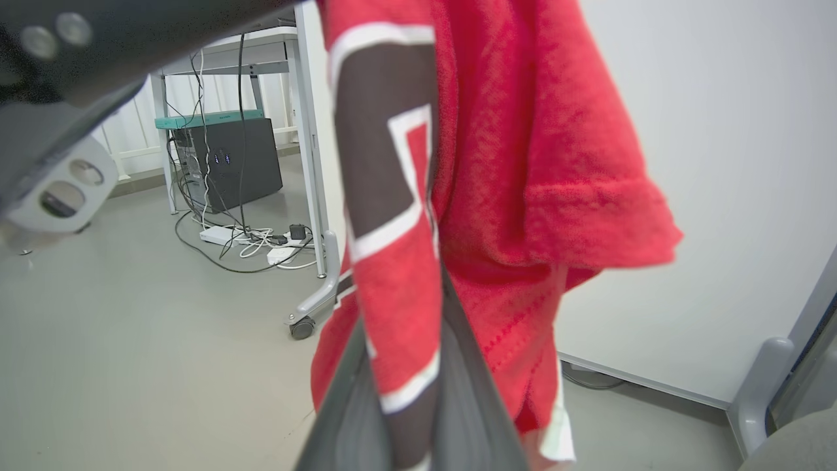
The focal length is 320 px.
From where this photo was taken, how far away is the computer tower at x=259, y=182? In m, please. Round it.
2.0

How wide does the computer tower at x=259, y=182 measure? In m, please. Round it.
0.6

